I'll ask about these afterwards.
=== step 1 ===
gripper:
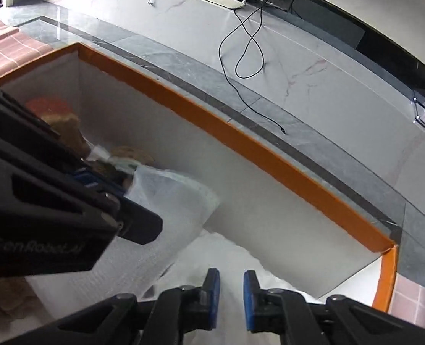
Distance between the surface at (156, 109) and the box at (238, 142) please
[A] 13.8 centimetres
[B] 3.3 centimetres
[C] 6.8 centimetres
C
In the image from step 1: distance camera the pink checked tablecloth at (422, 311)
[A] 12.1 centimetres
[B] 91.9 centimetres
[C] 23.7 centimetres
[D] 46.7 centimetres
C
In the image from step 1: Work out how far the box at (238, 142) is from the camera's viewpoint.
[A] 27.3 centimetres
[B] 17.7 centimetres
B
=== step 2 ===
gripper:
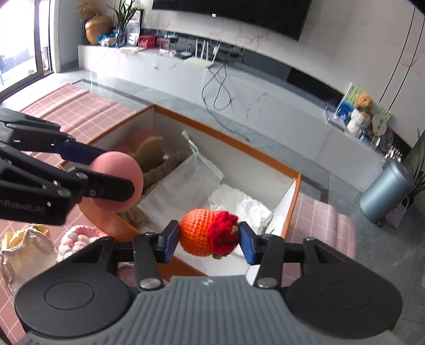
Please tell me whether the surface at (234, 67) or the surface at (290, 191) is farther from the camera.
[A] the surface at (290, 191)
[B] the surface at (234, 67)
B
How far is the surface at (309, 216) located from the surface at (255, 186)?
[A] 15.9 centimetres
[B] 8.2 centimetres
A
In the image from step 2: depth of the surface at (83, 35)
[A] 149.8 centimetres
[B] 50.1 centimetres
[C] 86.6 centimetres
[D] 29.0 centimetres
A
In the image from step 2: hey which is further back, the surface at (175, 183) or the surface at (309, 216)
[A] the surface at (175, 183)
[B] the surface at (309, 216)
B
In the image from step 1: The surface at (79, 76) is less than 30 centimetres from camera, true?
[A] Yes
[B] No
A
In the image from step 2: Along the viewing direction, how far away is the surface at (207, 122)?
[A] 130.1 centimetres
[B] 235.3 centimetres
A
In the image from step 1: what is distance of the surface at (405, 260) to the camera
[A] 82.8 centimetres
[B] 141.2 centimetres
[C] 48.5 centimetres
A
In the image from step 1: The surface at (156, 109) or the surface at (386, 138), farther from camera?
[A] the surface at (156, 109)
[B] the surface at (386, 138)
B
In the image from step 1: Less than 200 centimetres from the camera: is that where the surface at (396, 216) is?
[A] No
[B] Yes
B
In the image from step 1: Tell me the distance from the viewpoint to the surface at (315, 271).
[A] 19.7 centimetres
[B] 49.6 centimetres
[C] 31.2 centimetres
A
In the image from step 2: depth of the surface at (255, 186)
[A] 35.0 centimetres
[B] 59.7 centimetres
A
